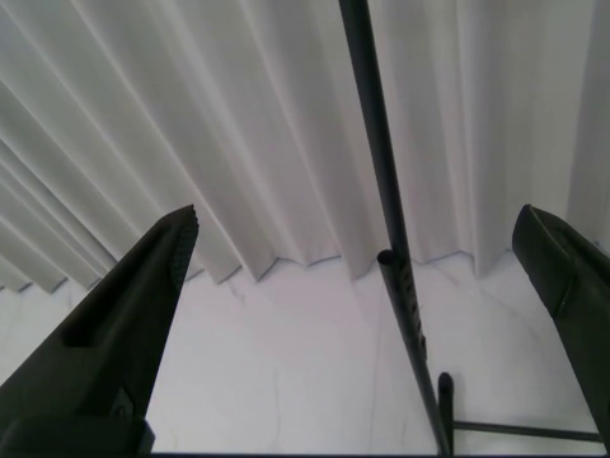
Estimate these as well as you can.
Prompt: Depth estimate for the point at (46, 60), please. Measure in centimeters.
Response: ~102.5 centimeters

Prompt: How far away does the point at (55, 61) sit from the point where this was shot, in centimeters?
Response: ~102.7 centimeters

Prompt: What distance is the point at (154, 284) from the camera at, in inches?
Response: ~7.1 inches

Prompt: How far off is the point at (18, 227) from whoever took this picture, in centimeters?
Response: ~153.3 centimeters

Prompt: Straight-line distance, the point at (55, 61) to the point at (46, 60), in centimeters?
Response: ~2.0 centimeters

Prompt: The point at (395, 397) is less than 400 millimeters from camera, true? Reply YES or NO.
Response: NO

